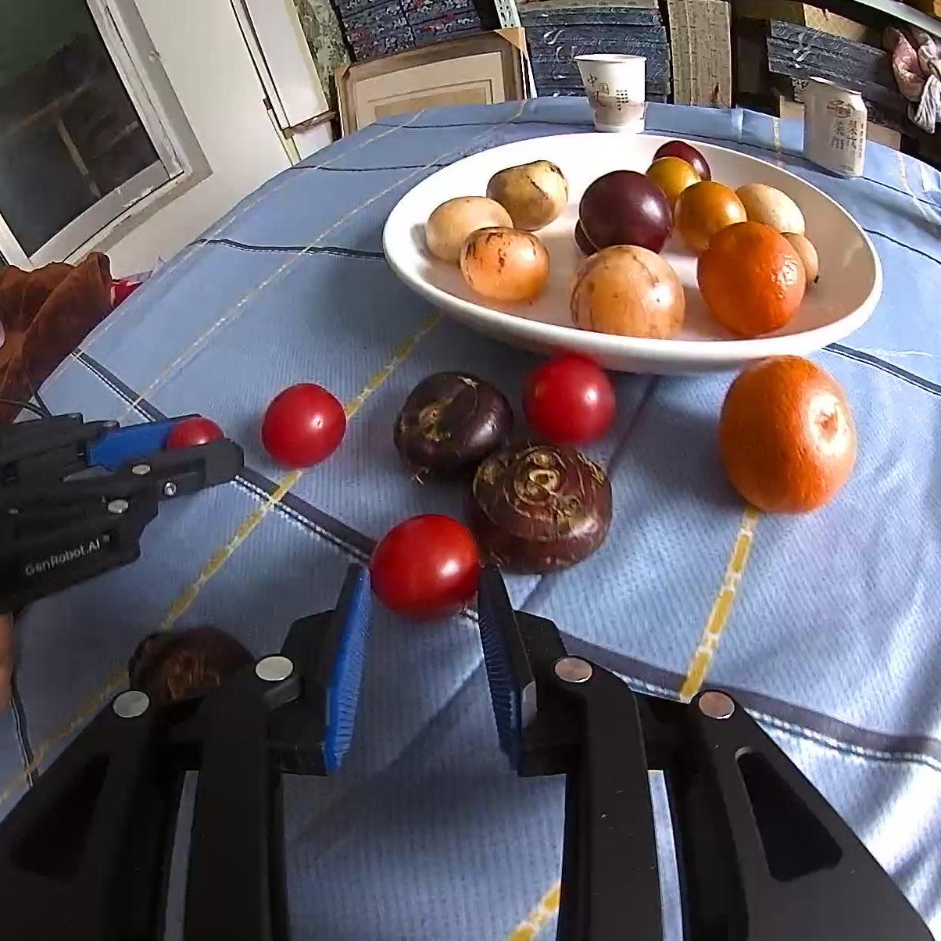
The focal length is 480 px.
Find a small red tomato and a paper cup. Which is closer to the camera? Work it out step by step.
Small red tomato: at (302, 423), depth ≈ 17.0 cm
Paper cup: at (610, 78), depth ≈ 32.7 cm
Compare the depths: 17.0 < 32.7
Closer to the camera: small red tomato
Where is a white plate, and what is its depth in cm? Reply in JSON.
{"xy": [719, 349], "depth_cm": 12.0}
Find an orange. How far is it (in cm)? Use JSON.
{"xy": [784, 427], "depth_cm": 10.1}
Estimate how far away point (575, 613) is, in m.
0.125
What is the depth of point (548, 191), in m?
0.215
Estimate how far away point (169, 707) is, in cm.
6.5
